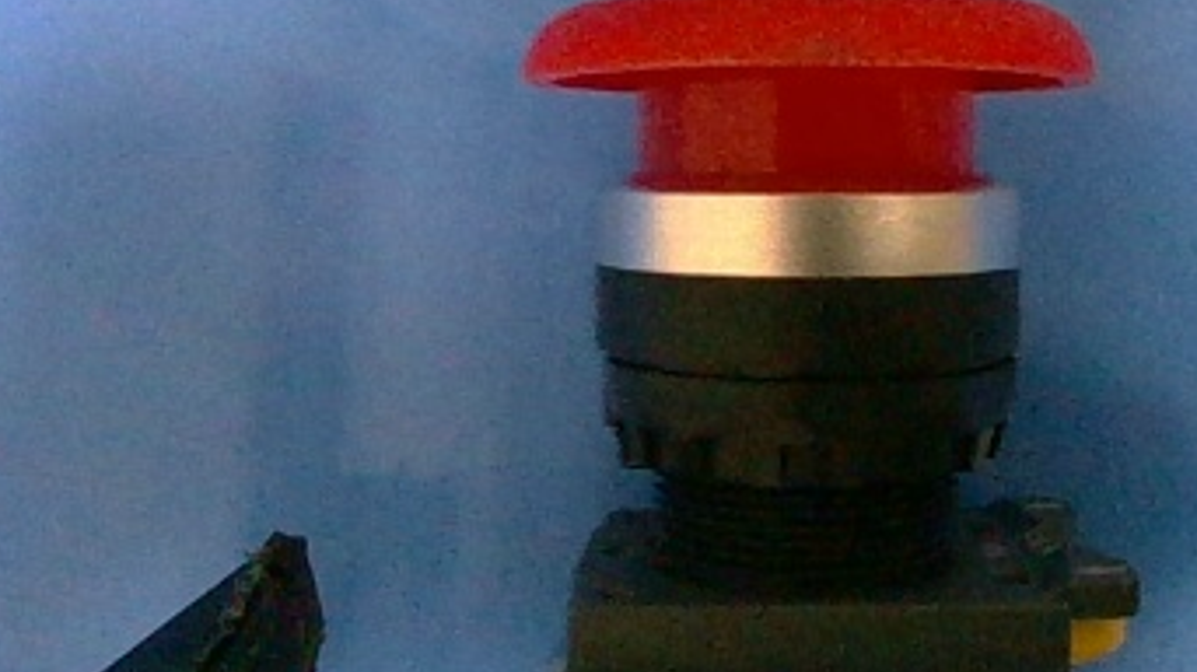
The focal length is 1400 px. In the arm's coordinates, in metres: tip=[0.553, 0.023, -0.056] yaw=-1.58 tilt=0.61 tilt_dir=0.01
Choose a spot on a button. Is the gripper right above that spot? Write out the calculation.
Button: at (806, 428)
Where the gripper would land: (856, 566)
Gap right in the image: about -0.005 m
Gap up in the image: about 0.010 m
Image right, in the arm's axes = (cos(yaw), sin(yaw)) = (cos(-1.58), sin(-1.58)) = (-0.009, -1.000)
Image up, in the arm's axes = (-sin(yaw), cos(yaw)) = (1.000, -0.009)
Move = gap right * image right + gap up * image up = -0.005 * (-0.009, -1.000) + 0.010 * (1.000, -0.009) = (0.010, 0.005) m
Target = tip + move = (0.553, 0.023) + (0.010, 0.005) = (0.563, 0.028) m
Distance to move = sqrt(0.010^2 + 0.005^2) = 0.011 m
Lined up (within 0.02 m)? 0.011 < 0.02, so yes
